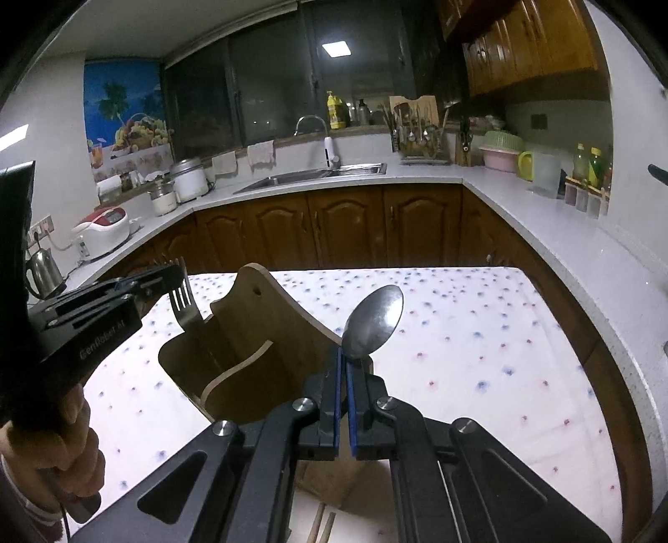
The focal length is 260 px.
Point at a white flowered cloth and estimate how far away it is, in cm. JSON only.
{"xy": [479, 347], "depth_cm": 28.1}
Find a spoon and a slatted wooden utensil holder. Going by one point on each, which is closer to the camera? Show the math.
Spoon: at (372, 321), depth: about 10.9 cm
Slatted wooden utensil holder: at (214, 364), depth: about 18.2 cm
Compare the depths: 10.9 < 18.2
Closer to the camera: spoon
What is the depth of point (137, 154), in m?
1.313
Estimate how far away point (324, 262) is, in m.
1.298
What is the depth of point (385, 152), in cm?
139.5
